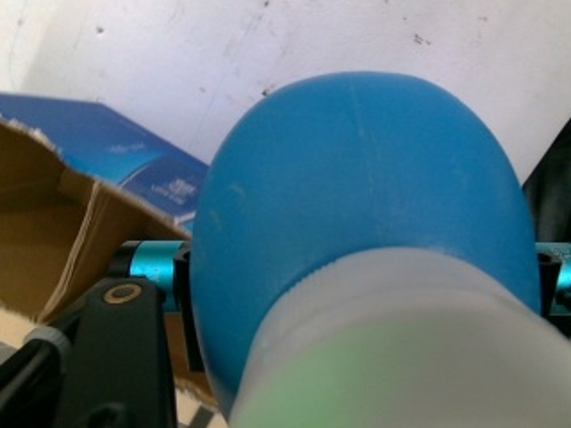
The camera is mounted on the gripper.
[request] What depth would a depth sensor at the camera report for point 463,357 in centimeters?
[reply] approx. 5.2 cm
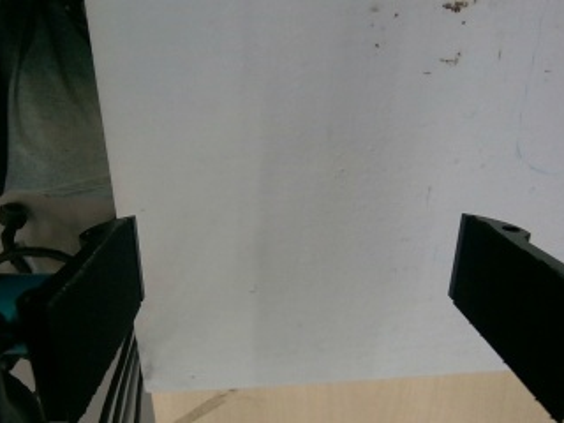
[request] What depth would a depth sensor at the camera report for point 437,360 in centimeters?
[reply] approx. 36.7 cm
